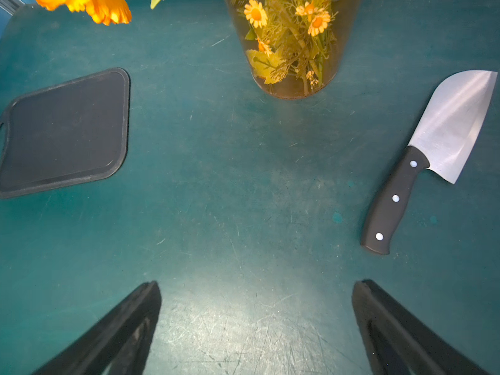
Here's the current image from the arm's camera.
### How much left-right adjustment before the fingers are lined up with the knife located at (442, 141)? Use metres. Number only. Count right as positive.
+0.240

### Is the knife higher or lower than the gripper's aim point in the wrist camera, and by what distance? Use metres. Number only. Count up as positive.
+0.011

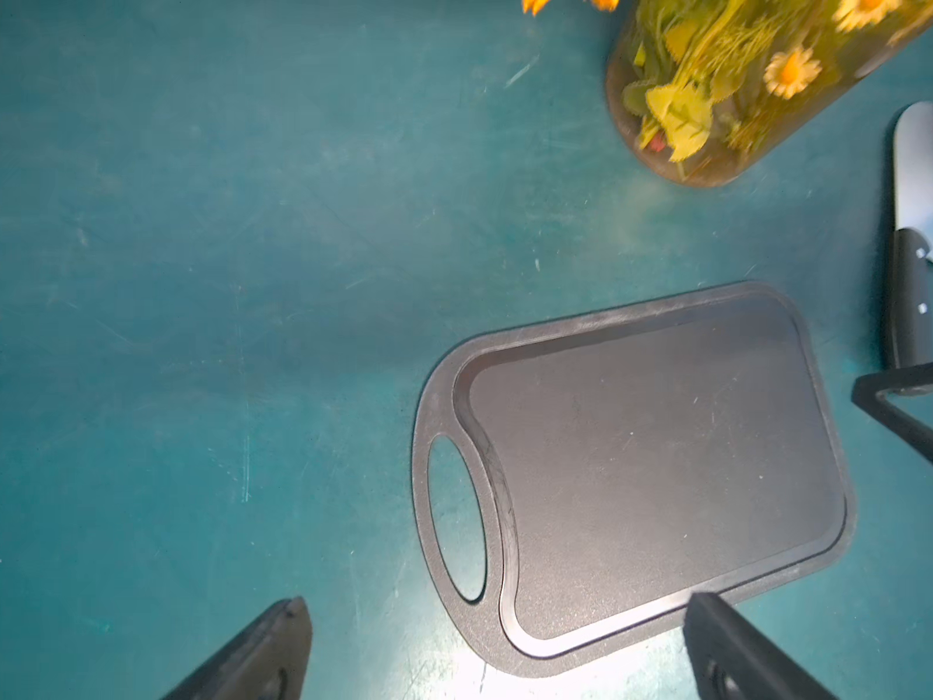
### How much left-right adjustment before the fingers are lined up with the knife? Use metres. Number only. Use signs: + is right.
+0.340

### Is the knife higher or lower than the gripper's aim point in the wrist camera, and by what distance? Use metres. Number only. Positive means up.
+0.029

